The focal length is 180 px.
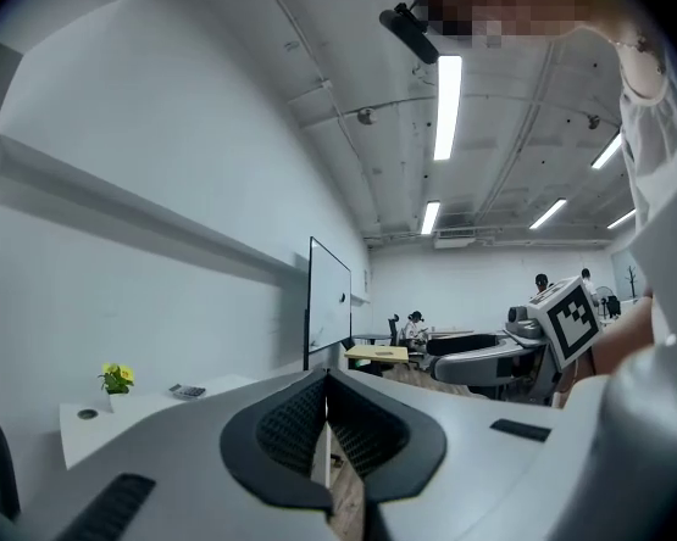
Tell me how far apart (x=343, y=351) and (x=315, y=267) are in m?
2.181

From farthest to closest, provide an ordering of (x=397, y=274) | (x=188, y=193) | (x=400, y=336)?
(x=397, y=274) > (x=400, y=336) > (x=188, y=193)

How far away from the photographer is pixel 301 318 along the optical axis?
1818 millimetres

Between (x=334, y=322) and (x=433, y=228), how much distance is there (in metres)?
4.054

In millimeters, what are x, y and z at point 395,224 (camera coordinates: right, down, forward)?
(1500, -1193, 4661)

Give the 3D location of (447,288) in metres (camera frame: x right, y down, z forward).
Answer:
(3.035, 0.478, 4.774)

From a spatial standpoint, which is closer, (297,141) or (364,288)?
(297,141)

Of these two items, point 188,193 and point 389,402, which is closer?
point 389,402

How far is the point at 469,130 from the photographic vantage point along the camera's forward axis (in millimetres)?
1995

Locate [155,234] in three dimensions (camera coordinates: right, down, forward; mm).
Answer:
(-805, -168, 588)

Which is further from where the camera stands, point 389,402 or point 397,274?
point 397,274

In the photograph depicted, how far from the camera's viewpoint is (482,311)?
4294mm

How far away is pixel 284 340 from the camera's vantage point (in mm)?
1505

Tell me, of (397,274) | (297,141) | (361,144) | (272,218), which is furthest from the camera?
(397,274)

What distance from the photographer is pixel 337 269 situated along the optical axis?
6.644 ft

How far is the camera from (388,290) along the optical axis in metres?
5.279

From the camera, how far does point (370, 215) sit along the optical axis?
3.939 metres

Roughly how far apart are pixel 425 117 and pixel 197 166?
2.611 meters

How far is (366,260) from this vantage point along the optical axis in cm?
514.5

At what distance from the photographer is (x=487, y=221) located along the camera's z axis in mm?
4149

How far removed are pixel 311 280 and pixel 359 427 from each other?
52.65 inches

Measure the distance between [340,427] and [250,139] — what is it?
1.461 metres

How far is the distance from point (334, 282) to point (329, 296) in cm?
21.5
